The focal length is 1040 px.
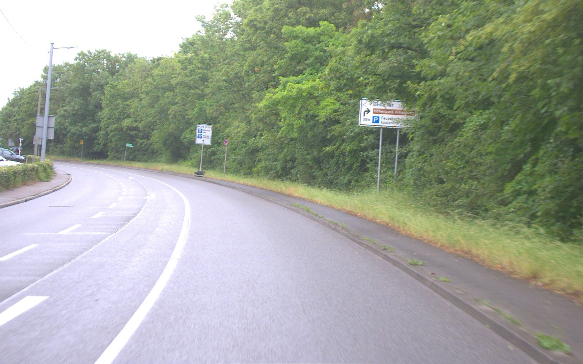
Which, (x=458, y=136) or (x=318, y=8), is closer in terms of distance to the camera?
(x=458, y=136)

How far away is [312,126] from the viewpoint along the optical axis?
4711 cm

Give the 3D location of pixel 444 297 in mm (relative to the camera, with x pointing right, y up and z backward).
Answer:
(1789, -1376, -12056)

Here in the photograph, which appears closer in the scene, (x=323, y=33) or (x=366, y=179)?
(x=366, y=179)

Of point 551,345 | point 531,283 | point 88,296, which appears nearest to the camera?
point 551,345

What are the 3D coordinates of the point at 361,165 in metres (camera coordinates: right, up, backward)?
(3.09, 0.57, -44.49)

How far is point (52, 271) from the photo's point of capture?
567 inches

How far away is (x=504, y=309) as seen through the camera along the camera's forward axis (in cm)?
1041

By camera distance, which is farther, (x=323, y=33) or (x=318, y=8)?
(x=318, y=8)

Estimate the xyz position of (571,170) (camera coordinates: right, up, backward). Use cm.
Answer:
(465, 13, -1719)

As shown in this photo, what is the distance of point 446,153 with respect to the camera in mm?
27305

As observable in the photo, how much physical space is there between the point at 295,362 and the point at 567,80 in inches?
369

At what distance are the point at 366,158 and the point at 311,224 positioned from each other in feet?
52.9

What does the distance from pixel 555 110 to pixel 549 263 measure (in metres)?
5.94

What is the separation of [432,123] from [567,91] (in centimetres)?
1468

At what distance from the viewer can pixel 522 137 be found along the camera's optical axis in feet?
68.8

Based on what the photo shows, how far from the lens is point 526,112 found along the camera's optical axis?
22000mm

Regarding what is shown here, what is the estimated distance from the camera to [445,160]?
27.6 metres

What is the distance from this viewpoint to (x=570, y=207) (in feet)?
58.3

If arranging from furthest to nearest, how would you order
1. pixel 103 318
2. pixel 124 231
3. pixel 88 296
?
pixel 124 231, pixel 88 296, pixel 103 318

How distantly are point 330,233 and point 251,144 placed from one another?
5348 centimetres

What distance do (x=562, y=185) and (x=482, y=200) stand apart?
7.34 metres

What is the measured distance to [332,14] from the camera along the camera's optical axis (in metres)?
51.7
